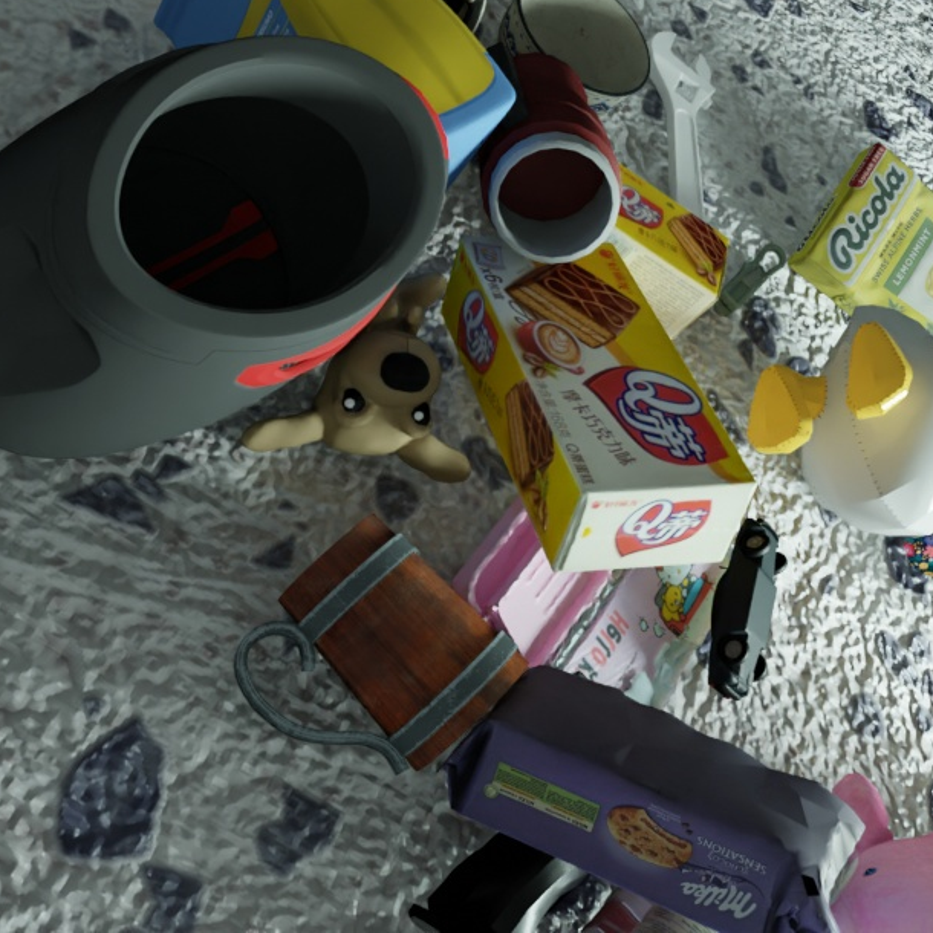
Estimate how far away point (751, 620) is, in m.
0.856
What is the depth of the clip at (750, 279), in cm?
106.4
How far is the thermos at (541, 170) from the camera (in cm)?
89.3
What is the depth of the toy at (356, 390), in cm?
78.6
